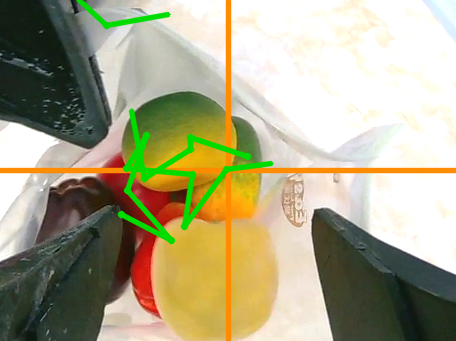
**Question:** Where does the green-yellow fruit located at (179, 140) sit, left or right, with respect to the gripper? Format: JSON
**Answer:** {"estimate": "left"}

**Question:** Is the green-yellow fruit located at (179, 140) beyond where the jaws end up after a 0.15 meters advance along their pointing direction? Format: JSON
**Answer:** {"estimate": false}

